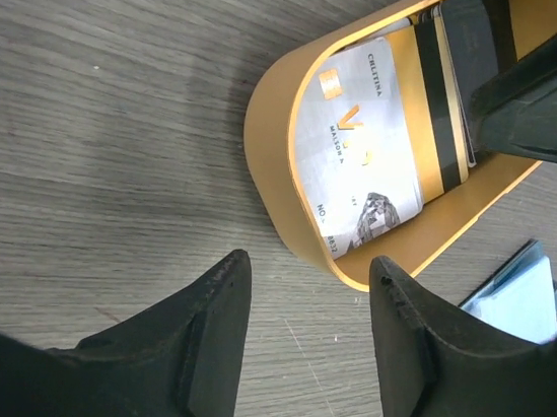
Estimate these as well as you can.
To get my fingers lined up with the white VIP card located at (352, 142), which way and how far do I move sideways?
right 1.9 centimeters
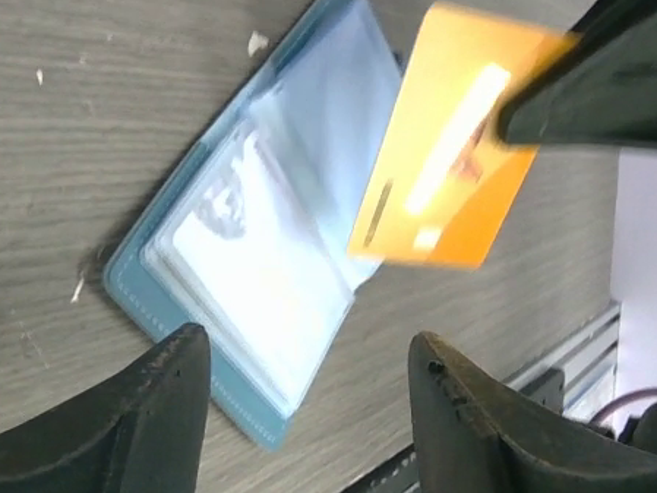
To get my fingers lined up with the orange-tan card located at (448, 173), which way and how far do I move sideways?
right 4.5 centimeters
